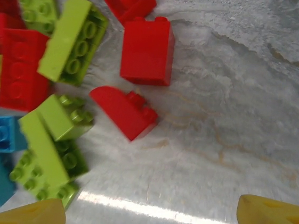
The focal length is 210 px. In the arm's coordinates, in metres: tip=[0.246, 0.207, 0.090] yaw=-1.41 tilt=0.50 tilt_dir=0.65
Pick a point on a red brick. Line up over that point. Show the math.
Red brick: pixel (147, 50)
Spot straight below the gripper: (174, 170)
Offset right in the picture ≈ -0.011 m
Offset up in the picture ≈ 0.087 m
Picture right, in the arm's axes = (cos(yaw), sin(yaw)) = (cos(-1.41), sin(-1.41)) = (0.160, -0.987)
Picture up, in the arm's axes = (-sin(yaw), cos(yaw)) = (0.987, 0.160)
Move = offset right × picture right + offset up × picture up = -0.011 × (0.160, -0.987) + 0.087 × (0.987, 0.160) = (0.084, 0.025) m
Goal = tip + move = (0.246, 0.207) + (0.084, 0.025) = (0.330, 0.232) m
Distance to move = √(0.084² + 0.025²) = 0.088 m
Lined up before the move (within 0.02 m)? 0.088 ≥ 0.02, so no
